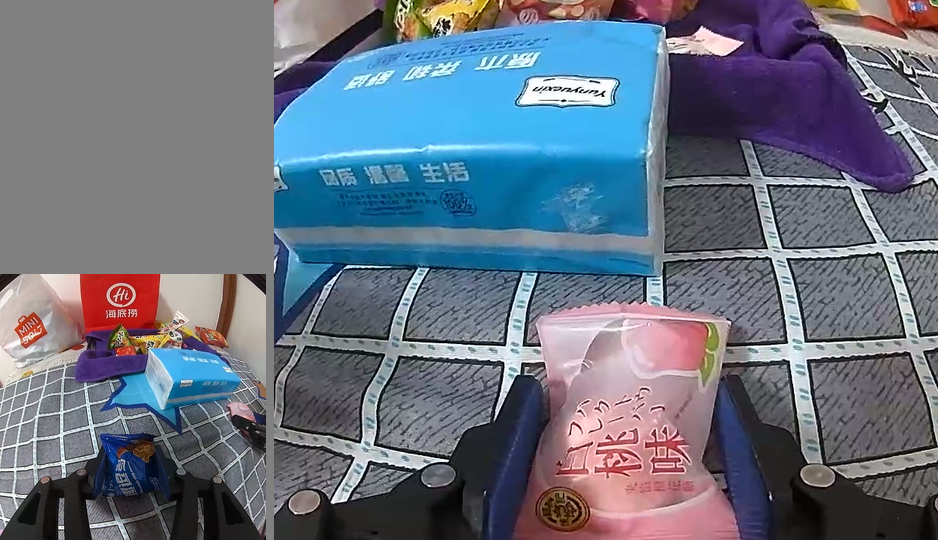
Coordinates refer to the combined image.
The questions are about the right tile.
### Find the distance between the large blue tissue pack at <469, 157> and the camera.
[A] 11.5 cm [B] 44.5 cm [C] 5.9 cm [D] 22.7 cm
A

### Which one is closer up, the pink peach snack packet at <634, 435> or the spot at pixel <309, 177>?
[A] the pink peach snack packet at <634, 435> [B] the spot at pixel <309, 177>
A

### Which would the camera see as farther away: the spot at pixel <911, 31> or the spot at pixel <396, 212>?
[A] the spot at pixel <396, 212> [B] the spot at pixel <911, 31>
B

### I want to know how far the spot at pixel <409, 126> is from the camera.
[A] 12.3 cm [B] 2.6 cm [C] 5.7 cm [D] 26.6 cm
A

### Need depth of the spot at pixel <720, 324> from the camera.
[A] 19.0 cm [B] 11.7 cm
B

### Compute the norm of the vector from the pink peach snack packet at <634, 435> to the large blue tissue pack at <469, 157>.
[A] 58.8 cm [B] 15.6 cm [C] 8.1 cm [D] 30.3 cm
C

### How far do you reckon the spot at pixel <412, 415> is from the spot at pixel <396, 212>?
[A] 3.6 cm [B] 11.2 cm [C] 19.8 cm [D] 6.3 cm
D

